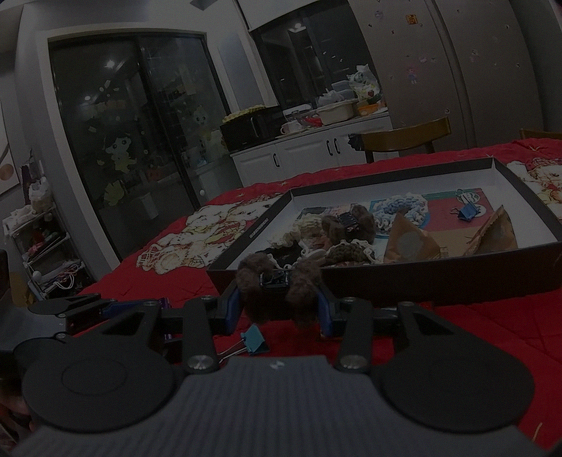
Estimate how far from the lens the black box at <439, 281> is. 0.15 metres
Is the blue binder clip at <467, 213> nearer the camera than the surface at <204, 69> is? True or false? True
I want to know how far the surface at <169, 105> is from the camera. 1.81 metres
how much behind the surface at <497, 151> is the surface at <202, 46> 1.74 metres
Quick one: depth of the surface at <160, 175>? 1.77 metres
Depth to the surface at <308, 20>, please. 1.75 metres
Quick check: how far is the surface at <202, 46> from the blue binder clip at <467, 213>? 2.73 metres
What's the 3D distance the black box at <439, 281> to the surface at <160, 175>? 1.93 metres
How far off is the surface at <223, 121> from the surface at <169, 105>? 0.50 metres
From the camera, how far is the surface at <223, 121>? 2.11 metres
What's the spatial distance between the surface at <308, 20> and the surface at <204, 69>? 1.08 metres
